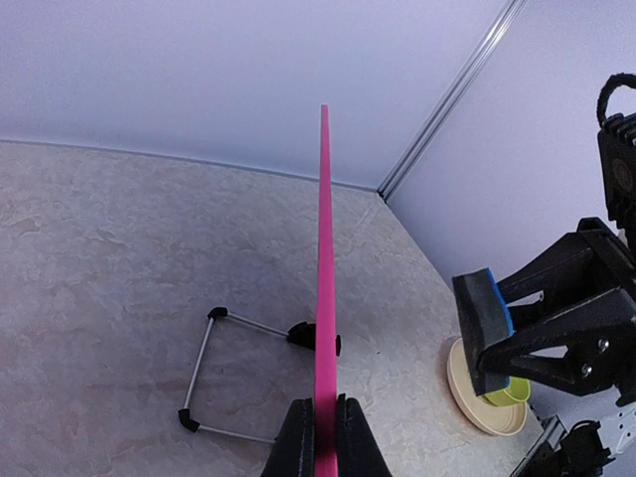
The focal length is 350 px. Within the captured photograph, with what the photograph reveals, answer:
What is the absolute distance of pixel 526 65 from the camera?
655 mm

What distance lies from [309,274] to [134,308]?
0.274m

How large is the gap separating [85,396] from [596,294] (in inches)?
15.30

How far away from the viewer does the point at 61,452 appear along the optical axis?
0.201 metres

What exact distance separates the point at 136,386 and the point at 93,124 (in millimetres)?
450

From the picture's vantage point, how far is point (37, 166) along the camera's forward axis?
1.314 ft

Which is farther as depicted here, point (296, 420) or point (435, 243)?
point (435, 243)

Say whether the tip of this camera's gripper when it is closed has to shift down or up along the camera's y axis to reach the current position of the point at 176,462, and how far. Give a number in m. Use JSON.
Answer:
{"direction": "down", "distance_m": 0.151}

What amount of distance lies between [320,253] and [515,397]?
22.26 inches

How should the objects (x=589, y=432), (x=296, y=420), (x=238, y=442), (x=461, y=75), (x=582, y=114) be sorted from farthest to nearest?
(x=461, y=75), (x=582, y=114), (x=589, y=432), (x=238, y=442), (x=296, y=420)

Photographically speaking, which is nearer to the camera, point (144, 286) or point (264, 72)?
point (144, 286)

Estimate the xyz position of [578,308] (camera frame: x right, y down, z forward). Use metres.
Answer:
(0.118, 0.032, 0.127)

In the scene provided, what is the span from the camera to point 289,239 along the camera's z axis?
586 mm

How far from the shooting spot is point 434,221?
870 mm

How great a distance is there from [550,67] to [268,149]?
668 millimetres

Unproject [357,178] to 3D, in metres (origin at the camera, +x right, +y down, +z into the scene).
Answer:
(0.100, -0.158, 0.902)

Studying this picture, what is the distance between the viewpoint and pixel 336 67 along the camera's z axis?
0.636 metres

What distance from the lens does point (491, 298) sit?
0.142m

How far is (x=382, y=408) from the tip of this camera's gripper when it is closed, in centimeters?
37.1

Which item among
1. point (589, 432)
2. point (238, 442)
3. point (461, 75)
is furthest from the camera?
point (461, 75)

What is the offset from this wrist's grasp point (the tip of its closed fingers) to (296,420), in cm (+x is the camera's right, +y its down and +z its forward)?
(-0.7, -0.6, -1.5)

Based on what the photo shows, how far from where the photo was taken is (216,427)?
0.987ft

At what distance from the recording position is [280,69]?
592 mm

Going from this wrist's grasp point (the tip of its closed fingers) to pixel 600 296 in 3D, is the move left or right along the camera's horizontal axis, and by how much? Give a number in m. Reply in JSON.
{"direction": "right", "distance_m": 0.129}

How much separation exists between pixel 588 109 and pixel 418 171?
47.9 cm

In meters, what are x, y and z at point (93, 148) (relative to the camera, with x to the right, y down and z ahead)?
(-0.386, -0.155, 0.503)

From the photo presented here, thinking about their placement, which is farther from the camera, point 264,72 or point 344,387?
point 264,72
